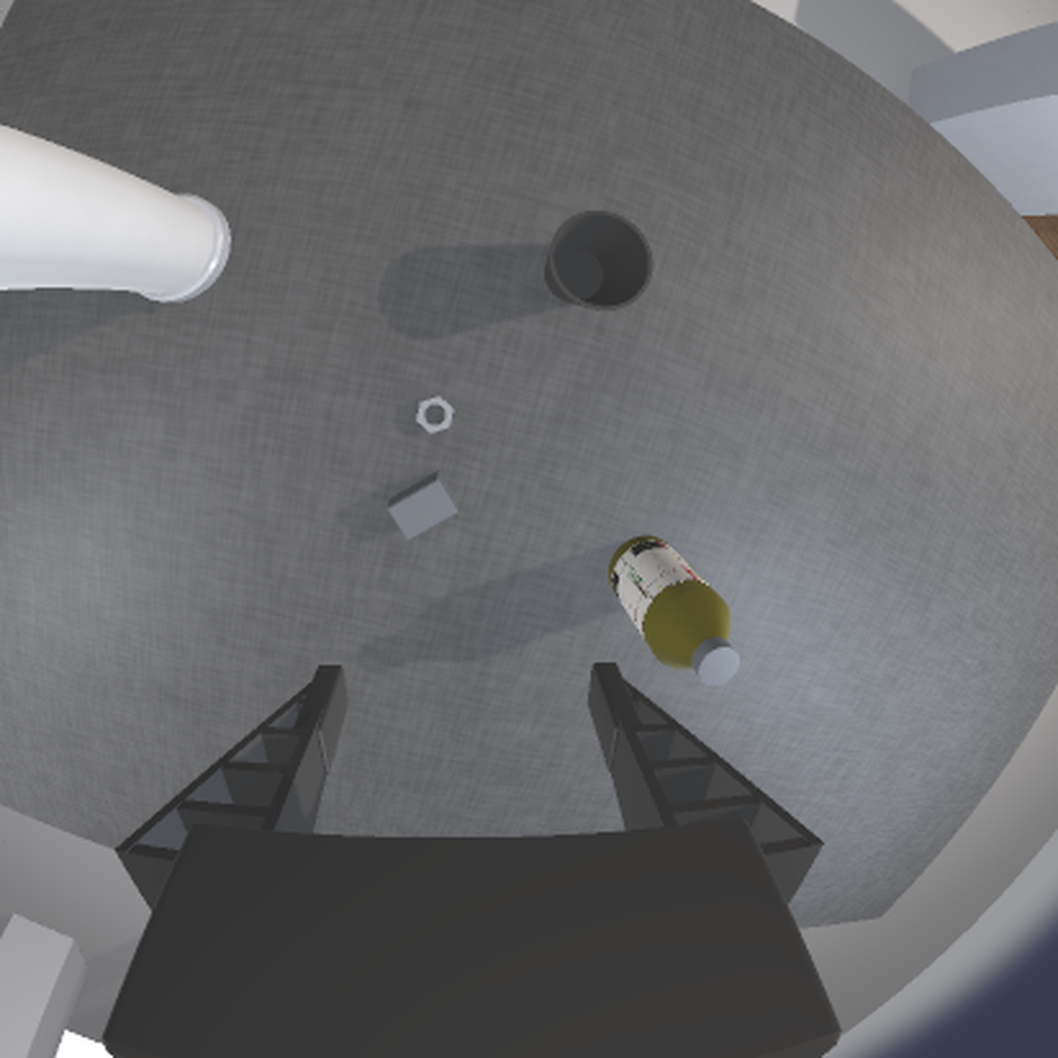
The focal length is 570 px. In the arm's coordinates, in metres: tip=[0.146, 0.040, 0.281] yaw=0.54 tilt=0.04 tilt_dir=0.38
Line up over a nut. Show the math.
Nut: pixel (430, 424)
Where the gripper would land: (451, 454)
Gap right in the image ≈ -0.017 m
Gap up in the image ≈ 0.026 m
Image right, in the arm's axes = (cos(yaw), sin(yaw)) = (cos(0.54), sin(0.54)) = (0.858, 0.514)
Image up, in the arm's axes = (-sin(yaw), cos(yaw)) = (-0.514, 0.858)
Move = gap right × image right + gap up × image up = -0.017 × (0.858, 0.514) + 0.026 × (-0.514, 0.858) = (-0.028, 0.014) m
Goal = tip + move = (0.146, 0.040) + (-0.028, 0.014) = (0.118, 0.054) m
Distance to move = √((-0.028)² + 0.014²) = 0.031 m
Lined up already (within 0.02 m)? 0.031 ≥ 0.02, so no
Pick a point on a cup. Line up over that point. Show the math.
Cup: pixel (599, 260)
Where the gripper would land: (451, 454)
Gap right in the image ≈ 0.114 m
Gap up in the image ≈ 0.159 m
Image right, in the arm's axes = (cos(yaw), sin(yaw)) = (cos(0.54), sin(0.54)) = (0.858, 0.514)
Image up, in the arm's axes = (-sin(yaw), cos(yaw)) = (-0.514, 0.858)
Move = gap right × image right + gap up × image up = 0.114 × (0.858, 0.514) + 0.159 × (-0.514, 0.858) = (0.016, 0.195) m
Goal = tip + move = (0.146, 0.040) + (0.016, 0.195) = (0.162, 0.235) m
Distance to move = √(0.016² + 0.195²) = 0.196 m
Lined up already (within 0.02 m)? 0.196 ≥ 0.02, so no
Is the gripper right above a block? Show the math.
Block: pixel (422, 504)
Where the gripper would land: (451, 454)
Gap right in the image ≈ -0.023 m
Gap up in the image ≈ -0.033 m
Image right, in the arm's axes = (cos(yaw), sin(yaw)) = (cos(0.54), sin(0.54)) = (0.858, 0.514)
Image up, in the arm's axes = (-sin(yaw), cos(yaw)) = (-0.514, 0.858)
Move = gap right × image right + gap up × image up = -0.023 × (0.858, 0.514) + (-0.033) × (-0.514, 0.858) = (-0.003, -0.040) m
Goal = tip + move = (0.146, 0.040) + (-0.003, -0.040) = (0.143, 0.000) m
Distance to move = √((-0.003)² + (-0.040)²) = 0.040 m
Lined up (within 0.02 m)? 0.040 ≥ 0.02, so no
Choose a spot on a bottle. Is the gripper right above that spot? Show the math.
Bottle: pixel (674, 609)
Where the gripper would land: (451, 454)
Gap right in the image ≈ 0.149 m
Gap up in the image ≈ -0.082 m
Image right, in the arm's axes = (cos(yaw), sin(yaw)) = (cos(0.54), sin(0.54)) = (0.858, 0.514)
Image up, in the arm's axes = (-sin(yaw), cos(yaw)) = (-0.514, 0.858)
Move = gap right × image right + gap up × image up = 0.149 × (0.858, 0.514) + (-0.082) × (-0.514, 0.858) = (0.170, 0.006) m
Goal = tip + move = (0.146, 0.040) + (0.170, 0.006) = (0.316, 0.046) m
Distance to move = √(0.170² + 0.006²) = 0.170 m
Lined up (within 0.02 m)? 0.170 ≥ 0.02, so no
